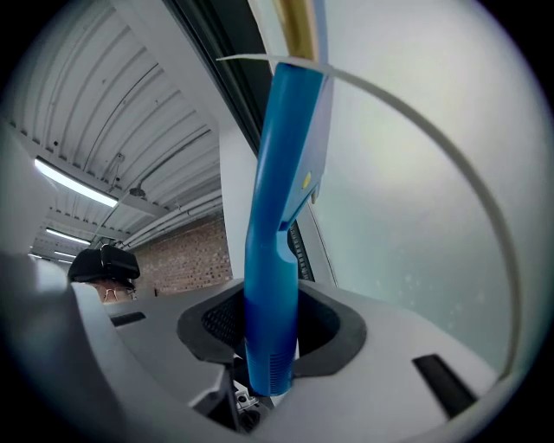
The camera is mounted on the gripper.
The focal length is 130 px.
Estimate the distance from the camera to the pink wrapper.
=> not in frame
what depth is the spot at pixel x=288, y=277 at
=> ~7.4 cm
